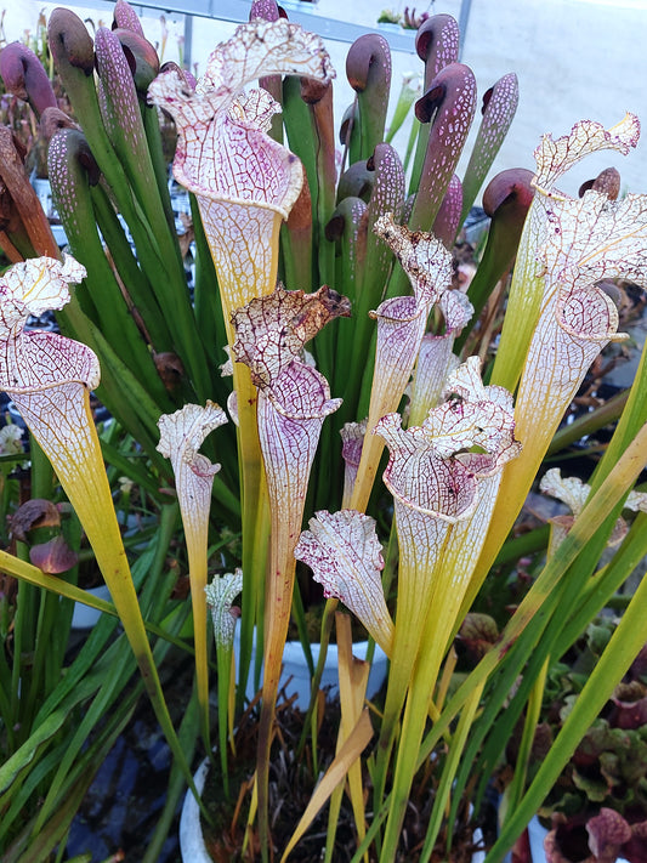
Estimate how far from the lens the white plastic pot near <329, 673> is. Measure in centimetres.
About 92.1 cm.
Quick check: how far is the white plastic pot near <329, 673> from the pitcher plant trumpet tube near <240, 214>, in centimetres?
About 56.3 cm.
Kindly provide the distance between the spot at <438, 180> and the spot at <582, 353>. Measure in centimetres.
About 19.9 cm.
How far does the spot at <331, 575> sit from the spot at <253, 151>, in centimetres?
About 27.6 cm.
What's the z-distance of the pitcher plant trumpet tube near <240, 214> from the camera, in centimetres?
About 51.9 cm.
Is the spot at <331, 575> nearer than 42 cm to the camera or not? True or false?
False.
